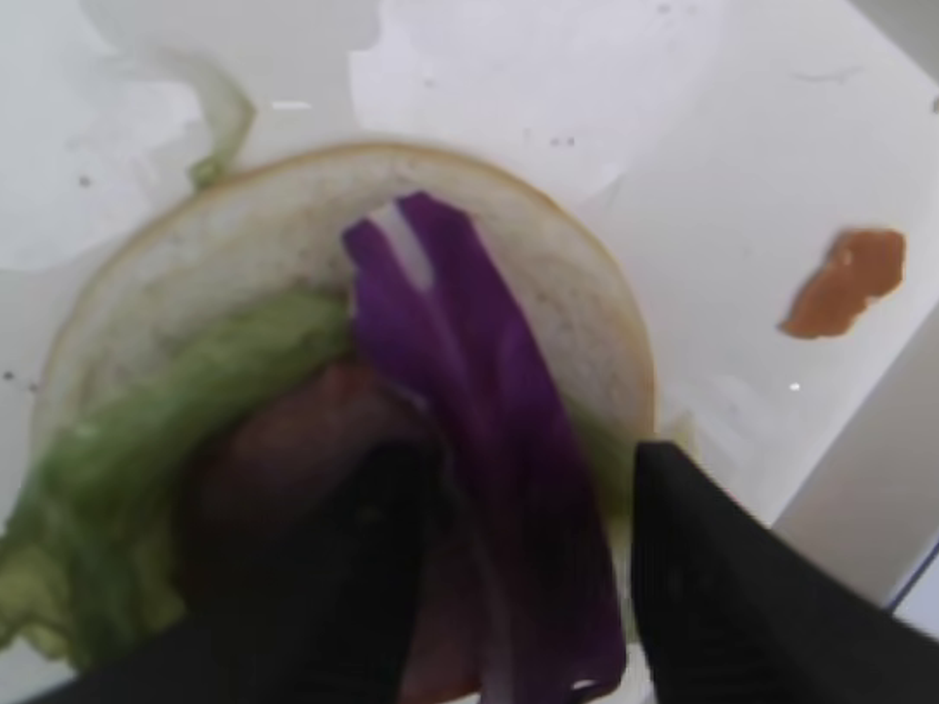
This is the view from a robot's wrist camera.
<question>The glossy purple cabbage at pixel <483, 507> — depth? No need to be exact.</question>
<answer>~11 cm</answer>
